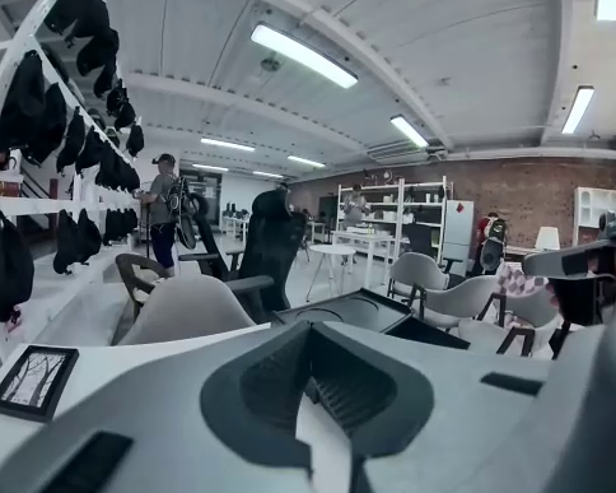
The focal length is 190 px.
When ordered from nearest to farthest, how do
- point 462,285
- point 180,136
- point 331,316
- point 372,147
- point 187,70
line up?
point 331,316 < point 462,285 < point 187,70 < point 180,136 < point 372,147

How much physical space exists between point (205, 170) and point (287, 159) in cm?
215.2

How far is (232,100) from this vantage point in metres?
2.308

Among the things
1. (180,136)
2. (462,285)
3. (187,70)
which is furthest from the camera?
(180,136)

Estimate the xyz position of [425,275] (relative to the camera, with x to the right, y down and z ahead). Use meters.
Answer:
(0.857, 0.226, 1.277)

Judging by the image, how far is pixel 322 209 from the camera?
16.714 feet

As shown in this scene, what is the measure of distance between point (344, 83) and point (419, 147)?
2.750 metres

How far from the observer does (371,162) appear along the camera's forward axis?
4678mm

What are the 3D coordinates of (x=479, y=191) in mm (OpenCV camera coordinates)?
(3485, -1036, 3028)

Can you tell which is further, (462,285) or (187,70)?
(187,70)

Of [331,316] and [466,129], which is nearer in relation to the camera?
[331,316]

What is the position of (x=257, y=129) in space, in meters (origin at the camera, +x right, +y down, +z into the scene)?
(-1.051, -2.426, 3.481)

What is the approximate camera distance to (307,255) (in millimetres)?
4207

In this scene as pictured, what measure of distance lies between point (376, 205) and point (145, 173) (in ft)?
18.688

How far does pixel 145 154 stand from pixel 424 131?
611.8 centimetres

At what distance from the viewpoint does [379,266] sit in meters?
3.705

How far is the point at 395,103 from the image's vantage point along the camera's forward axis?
2.336m

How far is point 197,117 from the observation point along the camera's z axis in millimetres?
2877

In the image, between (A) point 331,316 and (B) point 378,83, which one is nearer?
(A) point 331,316

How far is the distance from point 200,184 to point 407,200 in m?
5.061

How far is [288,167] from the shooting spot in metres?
4.718

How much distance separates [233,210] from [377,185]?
3710 mm

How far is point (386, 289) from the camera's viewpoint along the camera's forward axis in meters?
2.631
